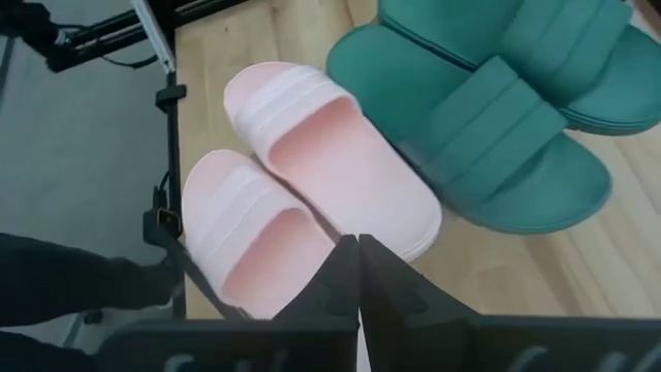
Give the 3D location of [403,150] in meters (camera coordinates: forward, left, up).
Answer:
(0.276, -0.062, 0.031)

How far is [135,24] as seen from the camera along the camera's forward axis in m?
0.70

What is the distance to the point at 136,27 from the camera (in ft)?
2.27

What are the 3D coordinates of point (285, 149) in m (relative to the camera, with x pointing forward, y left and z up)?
(0.287, 0.036, 0.033)

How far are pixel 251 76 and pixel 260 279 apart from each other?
0.665ft

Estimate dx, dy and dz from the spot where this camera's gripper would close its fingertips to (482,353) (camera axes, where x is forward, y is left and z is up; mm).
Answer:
(-71, -7, -1)

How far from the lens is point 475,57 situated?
0.957ft

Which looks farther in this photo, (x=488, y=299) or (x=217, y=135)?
(x=217, y=135)

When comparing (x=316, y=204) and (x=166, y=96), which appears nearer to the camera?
(x=316, y=204)

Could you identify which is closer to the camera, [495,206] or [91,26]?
[495,206]

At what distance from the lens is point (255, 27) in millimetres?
616

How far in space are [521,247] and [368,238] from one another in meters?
0.36

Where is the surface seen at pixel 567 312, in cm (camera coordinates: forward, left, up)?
(36.1, -26.2, -13.6)

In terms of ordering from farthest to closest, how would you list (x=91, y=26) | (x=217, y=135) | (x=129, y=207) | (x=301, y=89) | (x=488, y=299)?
(x=129, y=207) > (x=91, y=26) > (x=217, y=135) > (x=488, y=299) > (x=301, y=89)

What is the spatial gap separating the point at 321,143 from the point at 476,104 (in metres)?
0.13

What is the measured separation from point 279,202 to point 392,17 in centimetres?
21.5

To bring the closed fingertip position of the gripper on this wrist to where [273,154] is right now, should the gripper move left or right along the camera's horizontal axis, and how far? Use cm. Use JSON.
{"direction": "left", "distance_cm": 5.6}

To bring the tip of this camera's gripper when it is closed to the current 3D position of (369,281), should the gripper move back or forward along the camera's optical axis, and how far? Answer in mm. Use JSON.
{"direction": "back", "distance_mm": 25}

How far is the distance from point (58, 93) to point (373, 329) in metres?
2.69

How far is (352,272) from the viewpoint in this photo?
0.254 ft

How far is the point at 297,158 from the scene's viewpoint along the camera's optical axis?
296 millimetres

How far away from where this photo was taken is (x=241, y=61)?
595 millimetres

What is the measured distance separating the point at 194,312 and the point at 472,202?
39.4 cm

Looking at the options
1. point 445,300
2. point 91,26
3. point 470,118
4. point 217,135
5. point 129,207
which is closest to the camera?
point 445,300

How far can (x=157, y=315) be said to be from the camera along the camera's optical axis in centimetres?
137.7

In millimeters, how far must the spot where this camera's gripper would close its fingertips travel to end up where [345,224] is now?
161

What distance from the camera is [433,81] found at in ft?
0.96
